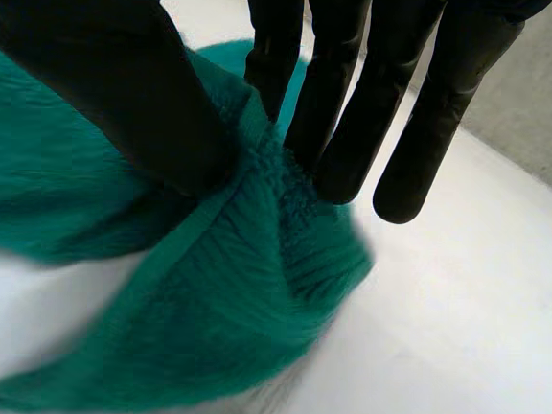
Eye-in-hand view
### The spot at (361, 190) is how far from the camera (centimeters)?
roughly 28.3 cm

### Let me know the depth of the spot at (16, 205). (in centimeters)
roughly 14.8 cm

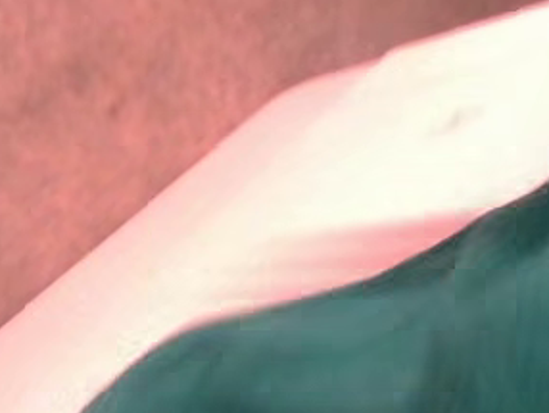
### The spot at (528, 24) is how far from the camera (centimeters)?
roughly 68.6 cm

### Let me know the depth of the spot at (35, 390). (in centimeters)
roughly 53.0 cm

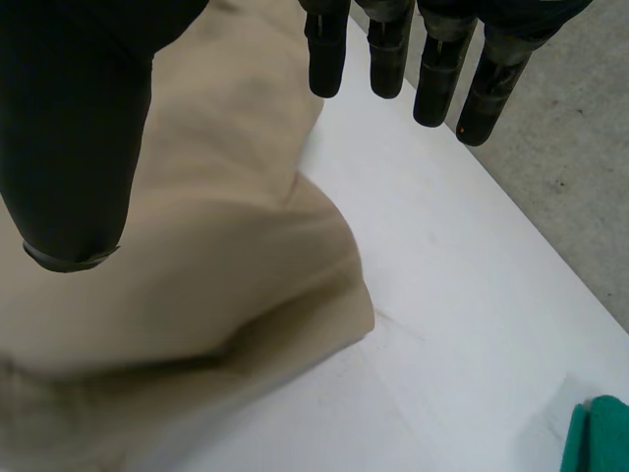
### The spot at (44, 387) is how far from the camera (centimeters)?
roughly 17.8 cm

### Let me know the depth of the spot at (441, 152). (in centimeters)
roughly 63.6 cm

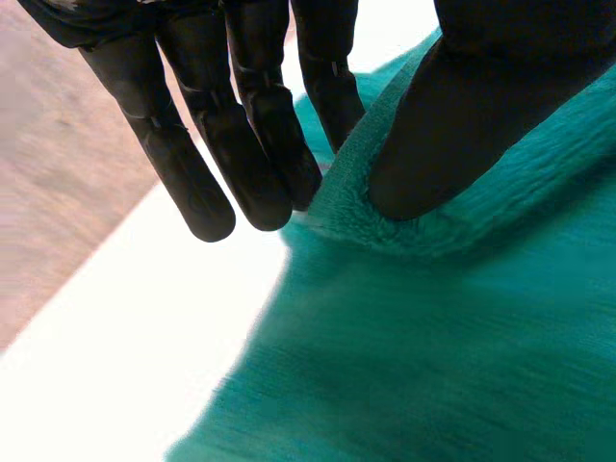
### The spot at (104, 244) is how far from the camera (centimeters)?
roughly 54.7 cm

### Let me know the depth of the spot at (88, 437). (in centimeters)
roughly 22.4 cm

